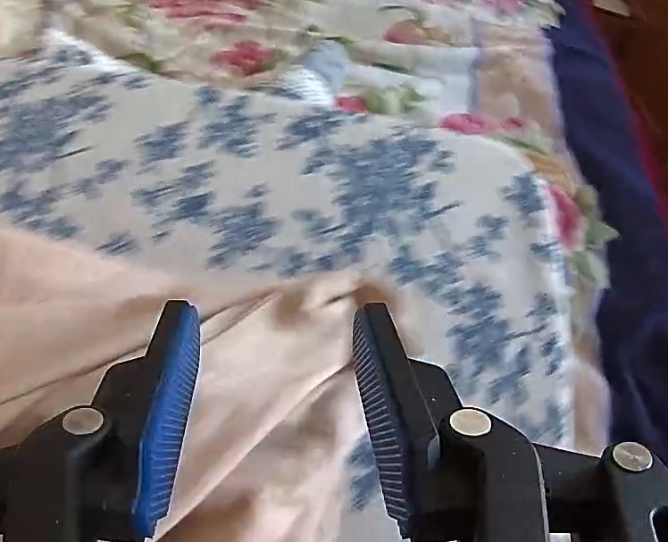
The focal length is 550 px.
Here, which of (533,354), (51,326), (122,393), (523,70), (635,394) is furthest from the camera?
(523,70)

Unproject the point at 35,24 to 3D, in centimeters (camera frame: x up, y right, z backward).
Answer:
(42.7, -53.0, -81.5)

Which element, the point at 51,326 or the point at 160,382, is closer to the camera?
the point at 160,382

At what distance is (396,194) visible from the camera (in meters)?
0.289

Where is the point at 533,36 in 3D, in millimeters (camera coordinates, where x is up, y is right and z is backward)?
(455, 415, -1001)

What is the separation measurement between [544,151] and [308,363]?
706 mm

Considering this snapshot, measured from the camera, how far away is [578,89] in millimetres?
892

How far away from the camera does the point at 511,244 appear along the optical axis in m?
0.279

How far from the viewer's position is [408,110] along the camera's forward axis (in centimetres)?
78.1

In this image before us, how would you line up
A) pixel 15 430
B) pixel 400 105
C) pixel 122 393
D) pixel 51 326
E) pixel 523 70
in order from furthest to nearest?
pixel 523 70, pixel 400 105, pixel 51 326, pixel 15 430, pixel 122 393

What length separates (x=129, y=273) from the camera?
203 mm

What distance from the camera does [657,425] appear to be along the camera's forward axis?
0.523 meters

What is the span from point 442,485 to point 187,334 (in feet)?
0.183

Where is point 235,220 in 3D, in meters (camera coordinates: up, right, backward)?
(0.024, -0.047, -0.263)

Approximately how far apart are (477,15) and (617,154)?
43.2 centimetres

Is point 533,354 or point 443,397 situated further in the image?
point 533,354

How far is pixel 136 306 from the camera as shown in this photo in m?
0.189

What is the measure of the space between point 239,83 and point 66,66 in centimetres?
46.2

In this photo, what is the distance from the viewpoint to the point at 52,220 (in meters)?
0.245

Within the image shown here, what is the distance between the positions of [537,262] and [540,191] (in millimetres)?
55

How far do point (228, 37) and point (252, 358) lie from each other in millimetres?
804

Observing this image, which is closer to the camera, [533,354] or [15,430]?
[15,430]

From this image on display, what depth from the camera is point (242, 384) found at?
0.548 feet
